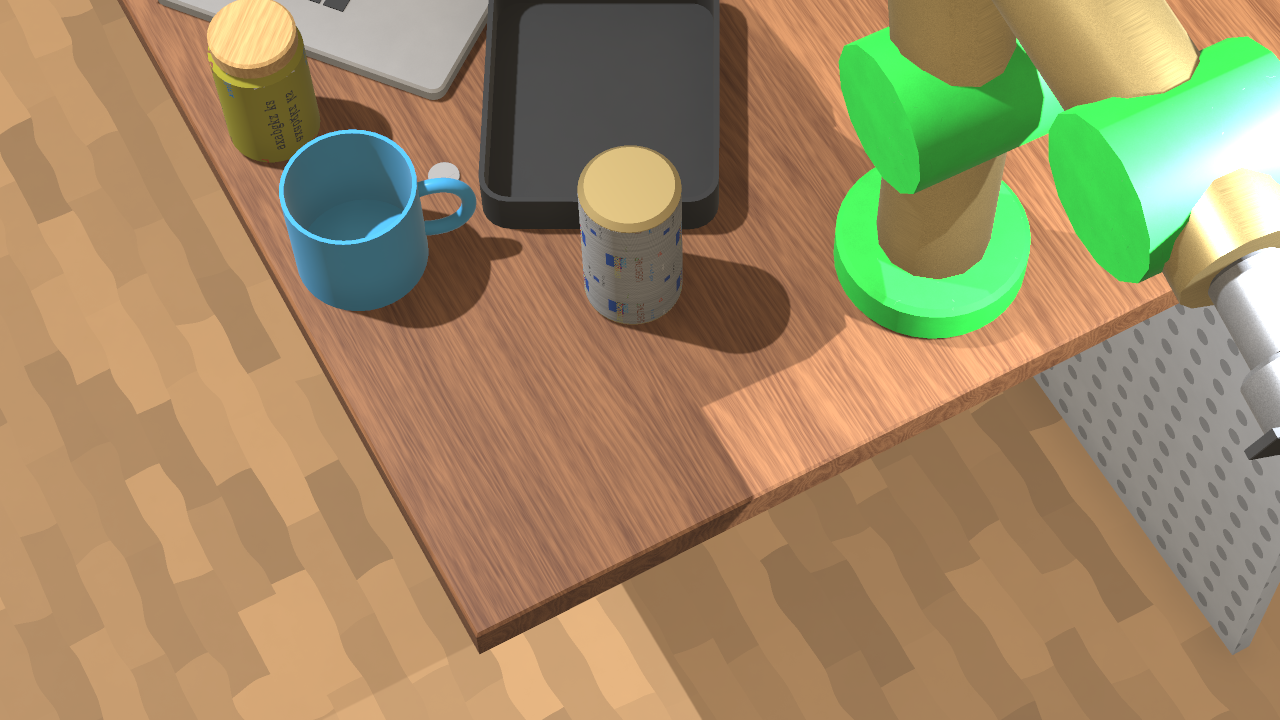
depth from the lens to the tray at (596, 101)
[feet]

5.9 feet.

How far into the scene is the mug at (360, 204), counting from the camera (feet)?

5.7 feet.

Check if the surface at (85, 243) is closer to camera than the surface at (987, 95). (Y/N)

N.

